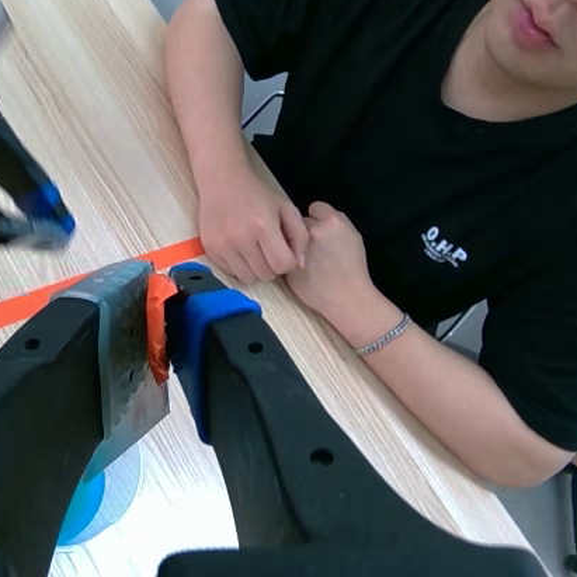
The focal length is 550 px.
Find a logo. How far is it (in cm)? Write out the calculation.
Location: (440, 249)
Edge pixels: (423, 234), (460, 265)
Size in pixels = √((460 − 423)² + (265 − 234)²) = 48 px
Physical size ≈ 5.0 cm
Depth = focal length × physical size / size in pixels = 550 × 5.0 / 48 = 57.3 cm
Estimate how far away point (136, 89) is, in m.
0.618
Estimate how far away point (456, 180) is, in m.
0.550
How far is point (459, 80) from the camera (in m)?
0.521
